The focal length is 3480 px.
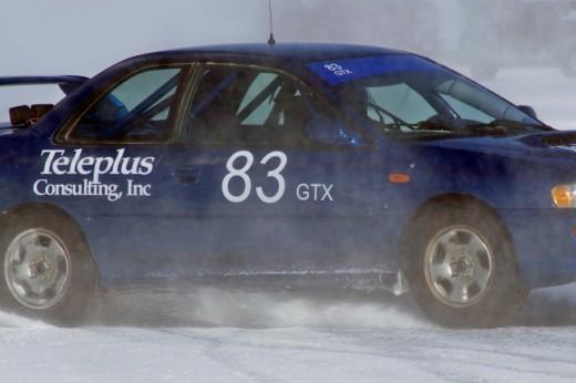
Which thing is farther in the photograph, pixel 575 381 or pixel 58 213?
pixel 58 213

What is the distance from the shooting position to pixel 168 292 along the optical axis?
18.2 meters

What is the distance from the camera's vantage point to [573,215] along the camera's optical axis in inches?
621

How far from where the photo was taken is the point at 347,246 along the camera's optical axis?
54.2 feet

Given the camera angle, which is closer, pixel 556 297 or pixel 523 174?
pixel 523 174

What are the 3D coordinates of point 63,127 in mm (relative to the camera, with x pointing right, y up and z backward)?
(-1163, 330, -18071)

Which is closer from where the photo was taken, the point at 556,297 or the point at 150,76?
the point at 556,297

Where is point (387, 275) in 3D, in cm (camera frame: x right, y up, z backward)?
(47, -40, -1648)

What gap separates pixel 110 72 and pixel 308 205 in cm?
190

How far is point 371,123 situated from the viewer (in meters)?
16.7

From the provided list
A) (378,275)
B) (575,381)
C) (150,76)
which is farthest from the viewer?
(150,76)

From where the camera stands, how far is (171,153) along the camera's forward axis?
17295mm

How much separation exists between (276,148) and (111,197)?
1.09 metres

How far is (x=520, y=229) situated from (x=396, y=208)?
70cm

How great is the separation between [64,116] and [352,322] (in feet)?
6.29

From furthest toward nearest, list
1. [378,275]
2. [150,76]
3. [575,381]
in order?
[150,76] > [378,275] > [575,381]

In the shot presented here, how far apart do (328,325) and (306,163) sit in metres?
1.01

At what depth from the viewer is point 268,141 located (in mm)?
16943

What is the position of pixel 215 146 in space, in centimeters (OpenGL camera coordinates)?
(-36, 22, -1713)

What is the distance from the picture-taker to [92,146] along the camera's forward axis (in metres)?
17.8

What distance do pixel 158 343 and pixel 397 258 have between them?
1.20 m

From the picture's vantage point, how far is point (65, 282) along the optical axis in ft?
58.4

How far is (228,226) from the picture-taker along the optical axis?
1694 cm
